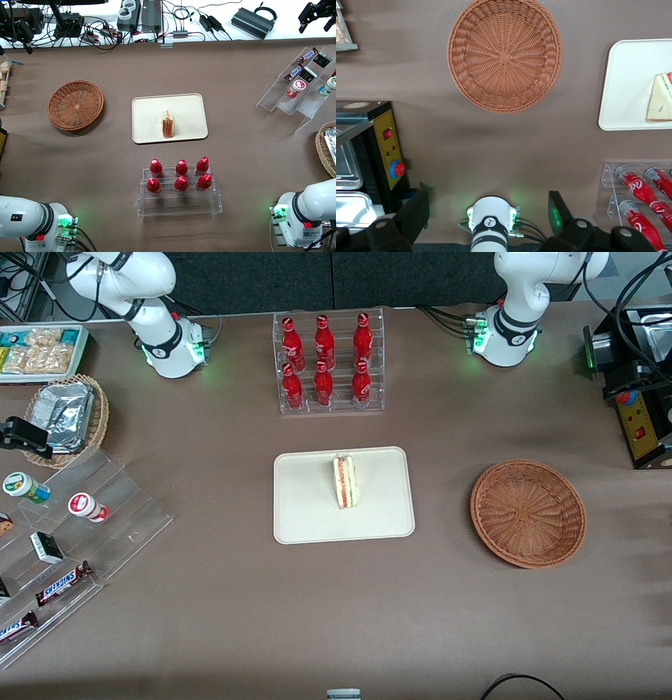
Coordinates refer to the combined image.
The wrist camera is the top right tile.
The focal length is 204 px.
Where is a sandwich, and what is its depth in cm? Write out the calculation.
Position in the image: (660, 97)
Opposite edges: (659, 74), (659, 120)
Span in the image = 120 - 74 = 46 px
Actual span: about 13.5 cm
Distance = focal length * actual span / span in the image = 204 * 13.5 / 46 = 59.9 cm
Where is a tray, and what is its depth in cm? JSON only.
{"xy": [630, 84], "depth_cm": 59.7}
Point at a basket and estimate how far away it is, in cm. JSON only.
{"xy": [504, 55], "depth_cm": 55.5}
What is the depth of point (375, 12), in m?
0.52
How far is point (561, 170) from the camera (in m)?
0.71
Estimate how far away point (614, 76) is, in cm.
58.6
